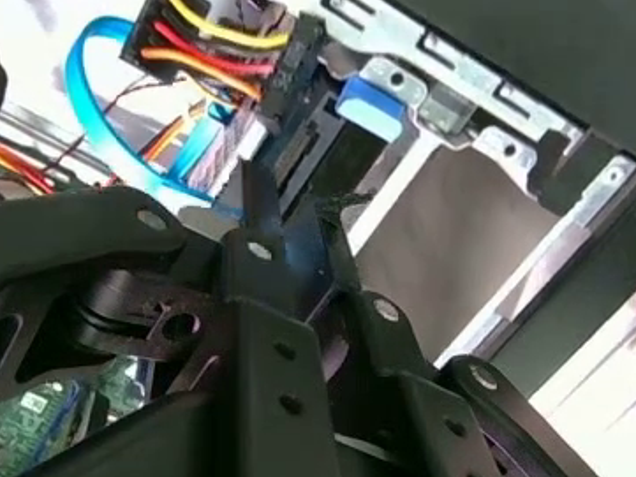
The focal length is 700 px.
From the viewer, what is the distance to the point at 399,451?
94mm

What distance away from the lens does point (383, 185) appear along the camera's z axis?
0.195 metres

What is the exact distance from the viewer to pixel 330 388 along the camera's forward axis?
12.0 cm

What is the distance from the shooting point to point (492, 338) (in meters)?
0.200

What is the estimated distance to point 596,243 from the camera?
18.6cm

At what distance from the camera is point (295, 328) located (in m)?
0.098

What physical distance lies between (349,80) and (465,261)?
10.1cm

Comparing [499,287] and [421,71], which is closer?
[421,71]

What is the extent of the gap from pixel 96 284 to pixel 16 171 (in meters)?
0.169

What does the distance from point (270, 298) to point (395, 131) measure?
3.24 inches

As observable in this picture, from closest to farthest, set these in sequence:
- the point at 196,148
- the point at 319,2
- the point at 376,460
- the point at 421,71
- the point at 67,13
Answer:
the point at 376,460, the point at 319,2, the point at 421,71, the point at 196,148, the point at 67,13

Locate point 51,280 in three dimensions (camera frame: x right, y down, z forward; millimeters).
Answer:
(-35, 6, 89)

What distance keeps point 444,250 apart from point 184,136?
11.0 centimetres

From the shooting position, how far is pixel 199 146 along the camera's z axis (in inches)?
9.49

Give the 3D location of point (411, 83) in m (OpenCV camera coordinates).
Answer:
(0.022, -0.038, 0.176)

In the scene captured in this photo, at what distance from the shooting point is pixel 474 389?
11.8 cm

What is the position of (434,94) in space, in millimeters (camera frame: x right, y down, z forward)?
(28, -36, 179)

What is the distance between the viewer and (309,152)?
0.188m

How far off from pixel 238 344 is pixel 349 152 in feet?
0.355

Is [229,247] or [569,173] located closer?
[229,247]

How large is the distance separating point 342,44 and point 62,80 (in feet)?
0.641

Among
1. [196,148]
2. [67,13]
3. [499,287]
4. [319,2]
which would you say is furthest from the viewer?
[67,13]

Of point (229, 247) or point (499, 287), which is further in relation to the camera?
point (499, 287)
